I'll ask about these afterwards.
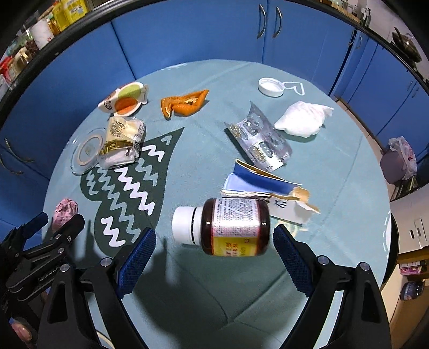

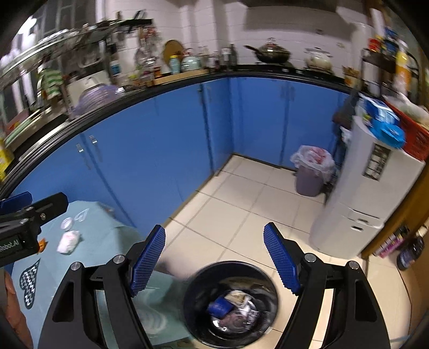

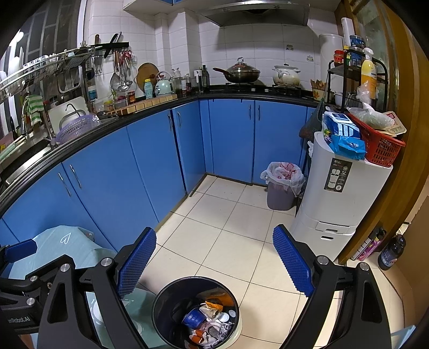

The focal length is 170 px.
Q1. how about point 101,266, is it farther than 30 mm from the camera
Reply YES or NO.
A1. YES

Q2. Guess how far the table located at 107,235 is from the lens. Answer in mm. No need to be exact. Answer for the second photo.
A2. 277 mm

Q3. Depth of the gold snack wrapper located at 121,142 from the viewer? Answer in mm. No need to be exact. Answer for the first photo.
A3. 165 mm

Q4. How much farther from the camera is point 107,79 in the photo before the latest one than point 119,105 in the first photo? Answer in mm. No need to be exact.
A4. 537 mm

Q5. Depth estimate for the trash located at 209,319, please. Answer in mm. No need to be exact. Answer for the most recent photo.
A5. 428 mm

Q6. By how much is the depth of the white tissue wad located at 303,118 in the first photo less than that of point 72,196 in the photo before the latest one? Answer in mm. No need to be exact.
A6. 290 mm

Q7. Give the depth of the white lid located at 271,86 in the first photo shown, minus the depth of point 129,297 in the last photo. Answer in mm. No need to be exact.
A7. -103 mm

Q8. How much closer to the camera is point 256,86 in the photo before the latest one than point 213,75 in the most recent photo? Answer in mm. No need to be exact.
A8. 485 mm

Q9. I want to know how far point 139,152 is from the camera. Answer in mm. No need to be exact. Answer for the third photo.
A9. 815 mm

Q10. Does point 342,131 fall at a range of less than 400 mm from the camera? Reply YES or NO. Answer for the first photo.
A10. YES

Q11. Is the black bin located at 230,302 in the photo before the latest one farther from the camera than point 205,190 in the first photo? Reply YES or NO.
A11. YES

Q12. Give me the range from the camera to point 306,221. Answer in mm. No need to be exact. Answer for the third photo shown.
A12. 649 mm

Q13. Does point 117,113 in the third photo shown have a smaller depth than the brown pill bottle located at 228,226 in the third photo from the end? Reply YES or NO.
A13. NO

